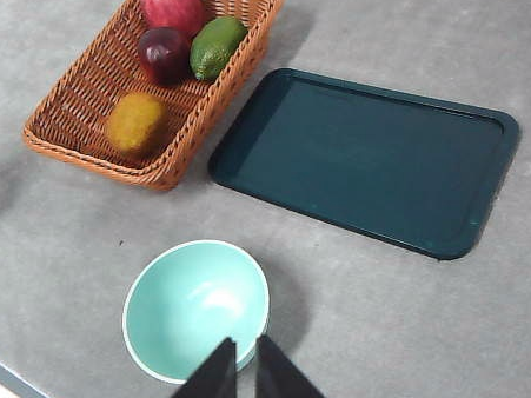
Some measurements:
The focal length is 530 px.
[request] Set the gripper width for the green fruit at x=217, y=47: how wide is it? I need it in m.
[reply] 0.044 meters
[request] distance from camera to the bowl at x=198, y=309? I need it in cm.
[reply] 46.9 centimeters
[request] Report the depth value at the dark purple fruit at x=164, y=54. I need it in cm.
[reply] 57.5 centimeters
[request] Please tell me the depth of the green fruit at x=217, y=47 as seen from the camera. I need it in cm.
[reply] 56.4 centimeters
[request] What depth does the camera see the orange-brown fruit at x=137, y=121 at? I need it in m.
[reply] 0.541 meters
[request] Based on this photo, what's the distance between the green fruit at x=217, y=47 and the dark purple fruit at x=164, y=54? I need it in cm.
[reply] 5.9 centimeters
